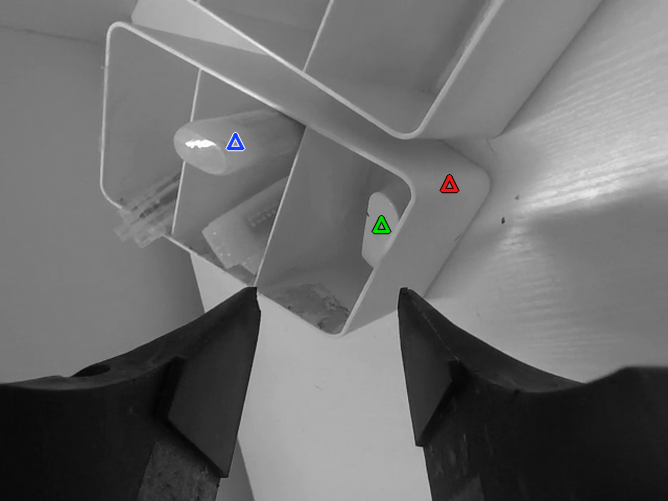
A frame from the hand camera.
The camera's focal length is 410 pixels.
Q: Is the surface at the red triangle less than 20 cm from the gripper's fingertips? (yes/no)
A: yes
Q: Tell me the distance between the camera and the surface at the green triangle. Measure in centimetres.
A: 19.7 cm.
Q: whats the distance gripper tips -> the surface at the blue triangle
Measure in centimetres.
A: The surface at the blue triangle is 6.3 cm away.
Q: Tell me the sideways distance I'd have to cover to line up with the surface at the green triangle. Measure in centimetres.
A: It's 2.4 cm right.
